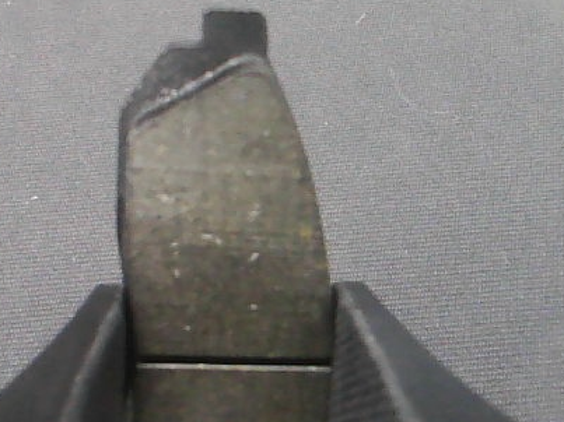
**Question:** Does the spot near column 231, row 362 appear deeper in the image than the spot at pixel column 442, row 10?
**Answer:** No

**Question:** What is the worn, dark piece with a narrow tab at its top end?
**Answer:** It can't be identified for certain, but it looks like a flat, scuffed piece of hard material with a dark edge.

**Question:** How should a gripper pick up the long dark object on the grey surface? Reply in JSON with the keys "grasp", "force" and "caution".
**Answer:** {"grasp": "close the fingers on its two long sides", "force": "gentle but firm", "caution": "avoid pulling on the narrow tab at the end"}

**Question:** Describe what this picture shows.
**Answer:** A worn, dark olive-brown object with a tapered end and a black tab lies on a grey woven surface, with dark, blurry gripper fingers on either side of its lower part.

